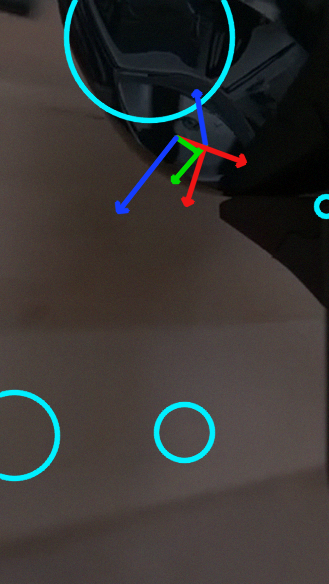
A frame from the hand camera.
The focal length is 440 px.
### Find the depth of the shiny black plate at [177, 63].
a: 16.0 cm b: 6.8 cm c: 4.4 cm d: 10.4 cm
d: 10.4 cm

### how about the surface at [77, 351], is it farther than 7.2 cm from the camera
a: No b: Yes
b: Yes

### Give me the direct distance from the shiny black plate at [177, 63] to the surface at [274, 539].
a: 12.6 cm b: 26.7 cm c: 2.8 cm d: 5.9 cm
a: 12.6 cm

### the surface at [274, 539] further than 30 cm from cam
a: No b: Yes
a: No

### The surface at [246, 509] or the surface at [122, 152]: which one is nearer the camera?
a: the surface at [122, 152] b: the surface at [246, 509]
b: the surface at [246, 509]

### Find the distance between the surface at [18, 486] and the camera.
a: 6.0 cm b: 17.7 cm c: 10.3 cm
c: 10.3 cm

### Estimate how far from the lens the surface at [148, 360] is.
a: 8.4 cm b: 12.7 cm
b: 12.7 cm

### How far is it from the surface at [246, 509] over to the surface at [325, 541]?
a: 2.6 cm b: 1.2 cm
a: 2.6 cm

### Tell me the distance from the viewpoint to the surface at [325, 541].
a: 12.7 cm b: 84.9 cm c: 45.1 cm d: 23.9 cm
a: 12.7 cm

